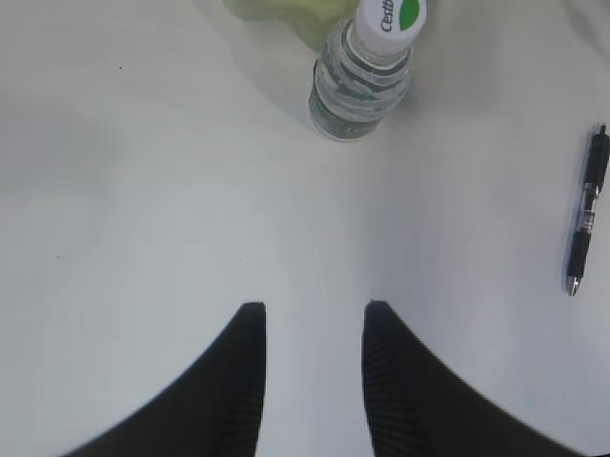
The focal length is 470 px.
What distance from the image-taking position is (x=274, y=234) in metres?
0.390

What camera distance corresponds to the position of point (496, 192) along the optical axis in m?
0.401

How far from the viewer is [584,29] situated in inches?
16.22

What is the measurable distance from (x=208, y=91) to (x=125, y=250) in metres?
0.148

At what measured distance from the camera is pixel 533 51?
0.409m

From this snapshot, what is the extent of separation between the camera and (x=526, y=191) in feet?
1.321

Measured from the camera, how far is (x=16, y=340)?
1.239ft

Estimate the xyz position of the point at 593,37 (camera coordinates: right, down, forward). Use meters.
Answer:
(0.251, -0.153, 0.412)

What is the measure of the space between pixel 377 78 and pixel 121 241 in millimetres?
247

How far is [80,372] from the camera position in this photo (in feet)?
1.241

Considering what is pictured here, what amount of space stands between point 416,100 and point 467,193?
0.091 m

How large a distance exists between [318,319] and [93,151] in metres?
0.231

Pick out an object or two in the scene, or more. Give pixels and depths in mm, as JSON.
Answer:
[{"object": "bottle", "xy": [366, 67], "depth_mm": 255}, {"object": "pen", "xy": [586, 214], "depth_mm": 402}]

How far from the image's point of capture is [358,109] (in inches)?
11.77

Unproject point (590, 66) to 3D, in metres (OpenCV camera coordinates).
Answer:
(0.247, -0.128, 0.411)
